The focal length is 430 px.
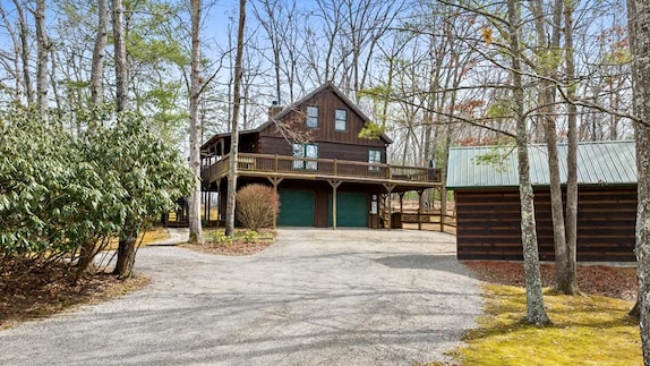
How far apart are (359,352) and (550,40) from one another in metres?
8.68

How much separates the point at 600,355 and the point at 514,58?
4149mm

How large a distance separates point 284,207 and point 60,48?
13.5 metres

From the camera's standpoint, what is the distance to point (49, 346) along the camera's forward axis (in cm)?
505

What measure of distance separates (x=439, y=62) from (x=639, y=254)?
5034 millimetres

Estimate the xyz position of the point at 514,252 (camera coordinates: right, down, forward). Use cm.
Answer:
(595, 217, 1317)

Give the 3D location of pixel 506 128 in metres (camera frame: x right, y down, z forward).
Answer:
(9.35, -2.79, 21.61)

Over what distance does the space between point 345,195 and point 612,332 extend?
19.5m

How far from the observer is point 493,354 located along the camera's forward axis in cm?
511

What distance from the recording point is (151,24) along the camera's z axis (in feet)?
73.2

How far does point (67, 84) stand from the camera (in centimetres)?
2351

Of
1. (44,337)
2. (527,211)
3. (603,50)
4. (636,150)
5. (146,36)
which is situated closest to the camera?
(636,150)

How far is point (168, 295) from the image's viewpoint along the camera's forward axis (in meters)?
7.77

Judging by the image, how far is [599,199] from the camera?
12.8 metres

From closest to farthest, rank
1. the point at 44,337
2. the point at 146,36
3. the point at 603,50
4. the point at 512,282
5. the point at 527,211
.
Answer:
the point at 44,337 → the point at 527,211 → the point at 512,282 → the point at 603,50 → the point at 146,36

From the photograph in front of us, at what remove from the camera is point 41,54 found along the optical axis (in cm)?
1287

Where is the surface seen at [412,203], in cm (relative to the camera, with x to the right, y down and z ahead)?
(989, 229, 4756)

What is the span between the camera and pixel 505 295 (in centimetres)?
889

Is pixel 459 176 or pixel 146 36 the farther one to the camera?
pixel 146 36

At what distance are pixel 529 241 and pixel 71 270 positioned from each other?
8.09 meters

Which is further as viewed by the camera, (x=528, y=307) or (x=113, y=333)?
(x=528, y=307)

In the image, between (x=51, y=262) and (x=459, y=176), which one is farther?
(x=459, y=176)

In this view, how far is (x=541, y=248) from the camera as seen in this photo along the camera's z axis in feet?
42.7
